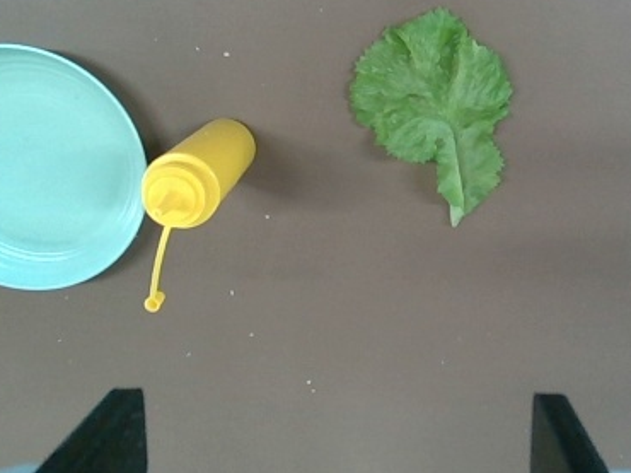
The left-right offset of the yellow squeeze bottle located at <200, 173> with respect to the end effector is 9.9 centimetres left.
With respect to the gripper tips, the lateral displacement of the green lettuce leaf located at <435, 96> is 5.2 centimetres right.
The approach depth from the fingertips to the yellow squeeze bottle located at <200, 173> is about 23.5 centimetres.
In the camera picture, the jaws need to travel toward the yellow squeeze bottle located at <200, 173> by going up.
The gripper's vertical error to the green lettuce leaf located at <435, 96>, expressed in its own frame, is 7.5 centimetres up.
